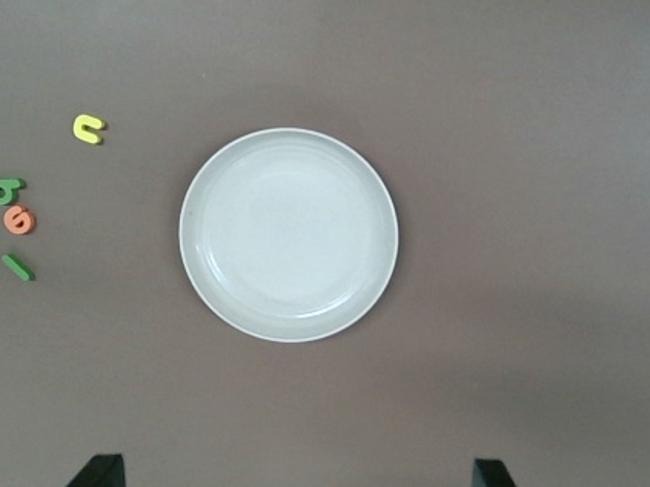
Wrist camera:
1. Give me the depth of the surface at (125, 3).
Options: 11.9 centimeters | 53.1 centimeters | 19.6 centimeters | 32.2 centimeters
53.1 centimeters
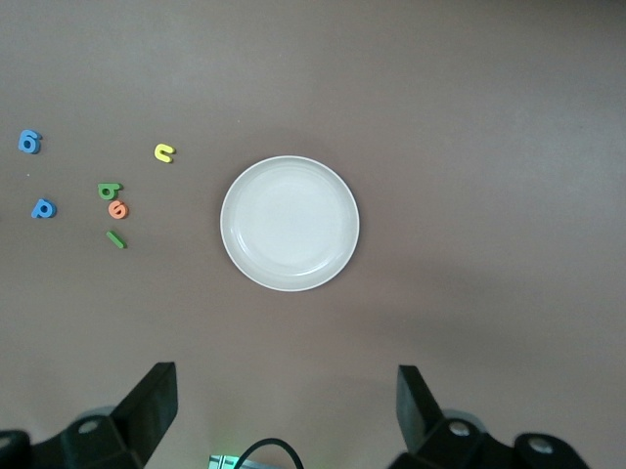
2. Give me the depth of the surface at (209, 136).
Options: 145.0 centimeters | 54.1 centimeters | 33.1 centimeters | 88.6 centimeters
54.1 centimeters
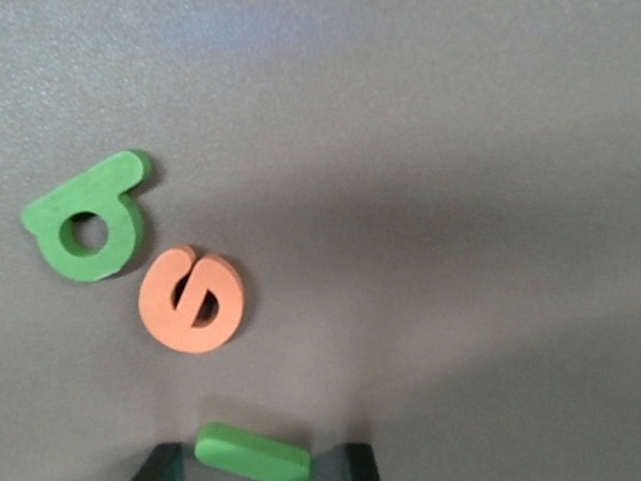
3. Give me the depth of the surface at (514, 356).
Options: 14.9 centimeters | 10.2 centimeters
14.9 centimeters
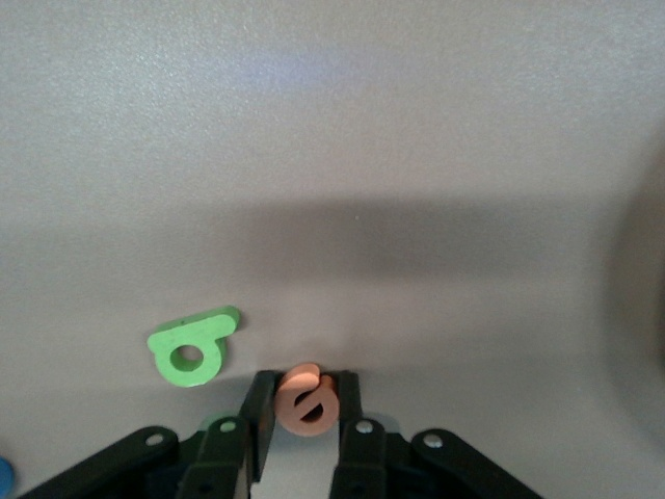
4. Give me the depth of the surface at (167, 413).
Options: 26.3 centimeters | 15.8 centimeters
15.8 centimeters
